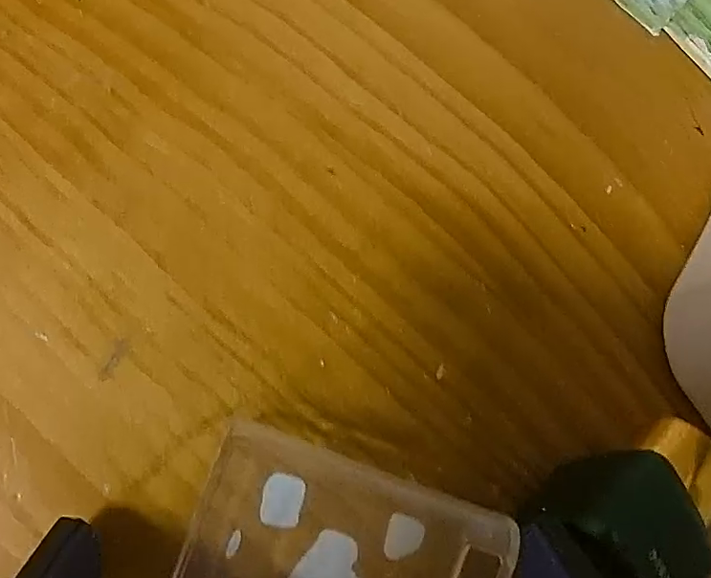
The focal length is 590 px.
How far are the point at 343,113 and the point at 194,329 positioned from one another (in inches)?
2.79

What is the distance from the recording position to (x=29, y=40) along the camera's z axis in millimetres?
141

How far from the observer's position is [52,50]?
5.56 inches

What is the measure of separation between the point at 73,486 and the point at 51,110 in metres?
0.096

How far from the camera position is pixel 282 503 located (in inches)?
4.68

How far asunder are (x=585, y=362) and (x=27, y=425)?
13.9cm

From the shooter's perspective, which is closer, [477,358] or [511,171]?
[477,358]

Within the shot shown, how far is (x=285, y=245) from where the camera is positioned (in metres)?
0.139

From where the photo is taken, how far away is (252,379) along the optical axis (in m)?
0.127

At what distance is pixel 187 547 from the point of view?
0.112 meters

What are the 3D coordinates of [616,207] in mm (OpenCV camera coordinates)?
(81, -27, 171)

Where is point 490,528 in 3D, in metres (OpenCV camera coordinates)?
(0.033, 0.055, 0.128)

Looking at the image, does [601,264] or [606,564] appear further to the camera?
[601,264]

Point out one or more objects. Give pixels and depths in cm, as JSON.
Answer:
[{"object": "wooden table", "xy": [111, 157], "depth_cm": 13.5}, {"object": "gold cap", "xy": [694, 467], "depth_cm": 11.3}]

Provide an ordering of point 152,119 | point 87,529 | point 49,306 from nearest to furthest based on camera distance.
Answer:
1. point 87,529
2. point 49,306
3. point 152,119

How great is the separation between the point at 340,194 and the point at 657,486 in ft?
0.327

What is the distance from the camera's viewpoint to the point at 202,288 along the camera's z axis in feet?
0.428

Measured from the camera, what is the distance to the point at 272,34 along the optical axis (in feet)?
0.521
